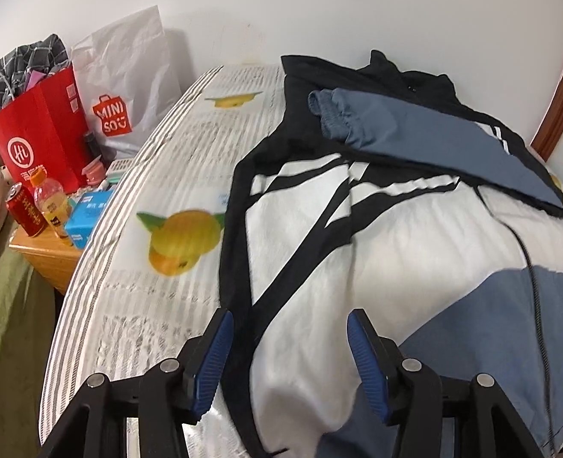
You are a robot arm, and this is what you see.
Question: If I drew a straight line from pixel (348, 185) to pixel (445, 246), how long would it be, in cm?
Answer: around 9.5 cm

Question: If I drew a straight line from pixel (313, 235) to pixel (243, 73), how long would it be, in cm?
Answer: around 40.0 cm

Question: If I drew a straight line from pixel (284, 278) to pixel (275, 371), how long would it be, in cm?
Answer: around 5.7 cm

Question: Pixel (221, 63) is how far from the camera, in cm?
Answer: around 48.2 cm

